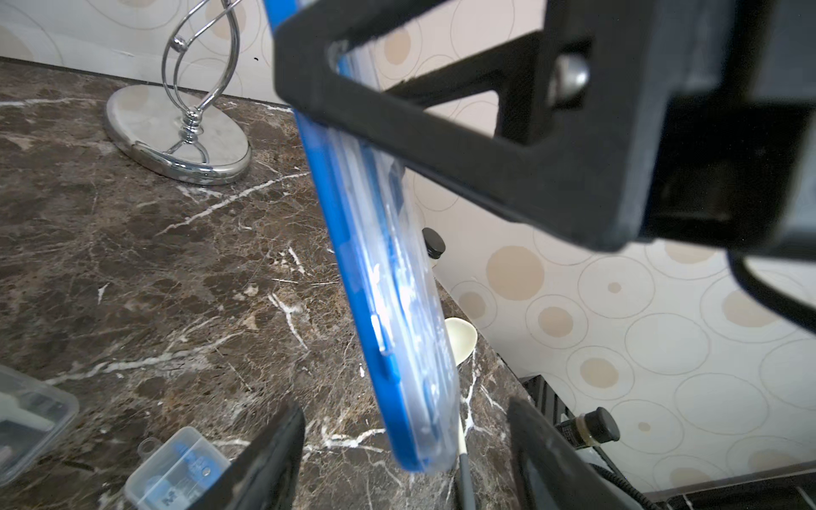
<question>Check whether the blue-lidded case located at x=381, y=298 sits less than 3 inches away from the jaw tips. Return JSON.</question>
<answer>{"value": true}</answer>
